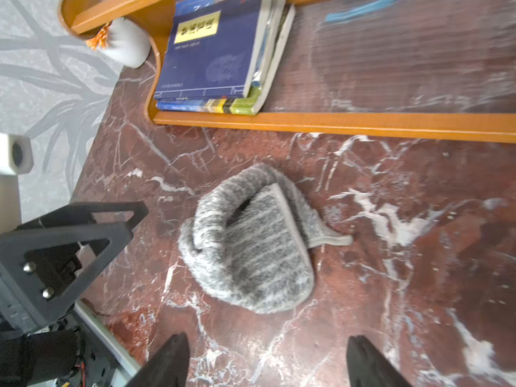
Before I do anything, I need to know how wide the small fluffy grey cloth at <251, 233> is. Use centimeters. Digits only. 13.4
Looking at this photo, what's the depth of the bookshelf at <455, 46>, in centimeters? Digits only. 22.7
